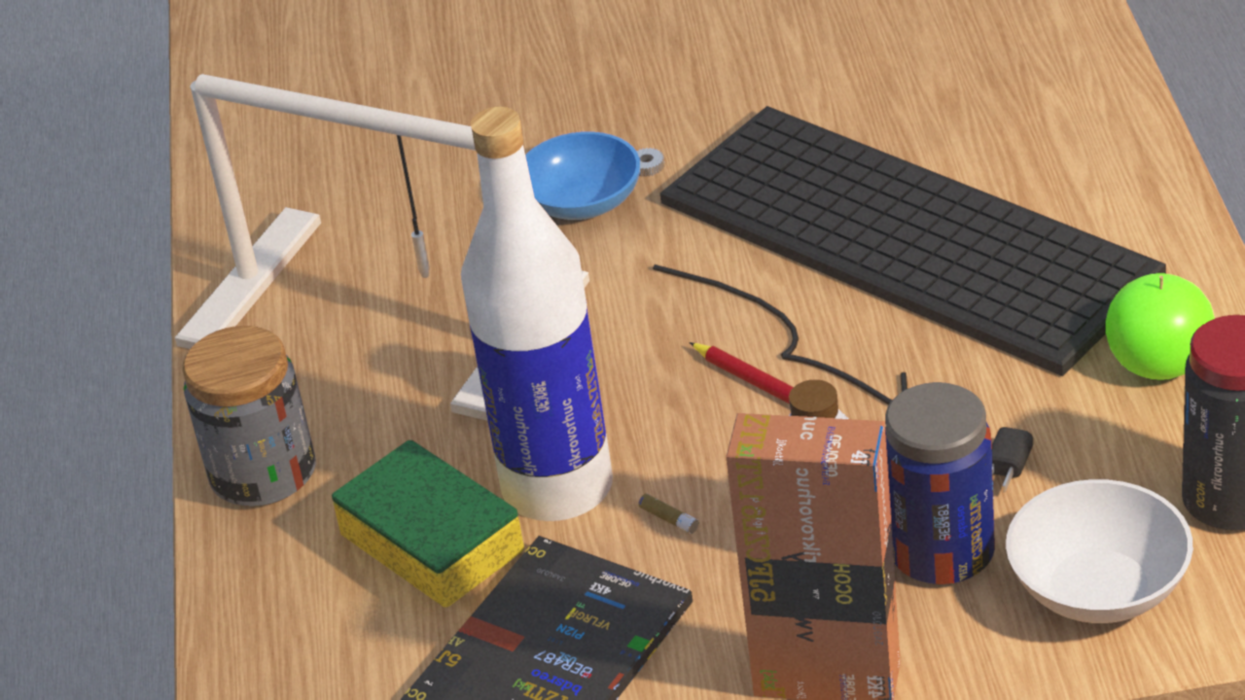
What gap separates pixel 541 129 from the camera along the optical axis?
7.296 ft

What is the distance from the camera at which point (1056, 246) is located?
2019 millimetres

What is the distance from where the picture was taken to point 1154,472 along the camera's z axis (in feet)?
6.099

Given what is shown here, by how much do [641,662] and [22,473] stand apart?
4.313ft

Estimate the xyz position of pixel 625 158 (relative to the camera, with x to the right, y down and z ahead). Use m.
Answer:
(0.003, -0.145, 2.152)

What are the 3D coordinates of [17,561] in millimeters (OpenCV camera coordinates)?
(-603, 211, 2827)

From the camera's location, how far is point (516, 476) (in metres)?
1.869

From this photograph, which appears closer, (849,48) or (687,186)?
(687,186)

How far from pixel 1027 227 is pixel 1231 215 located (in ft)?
3.464

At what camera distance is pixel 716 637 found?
179.0cm

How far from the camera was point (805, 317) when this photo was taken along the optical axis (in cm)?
201.7

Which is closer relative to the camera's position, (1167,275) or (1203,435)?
(1203,435)

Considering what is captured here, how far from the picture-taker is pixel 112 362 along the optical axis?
10.002 feet

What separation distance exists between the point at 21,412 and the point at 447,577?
129.4cm

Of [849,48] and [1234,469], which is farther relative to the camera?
[849,48]

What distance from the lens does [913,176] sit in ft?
6.886

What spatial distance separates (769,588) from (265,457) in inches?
15.59
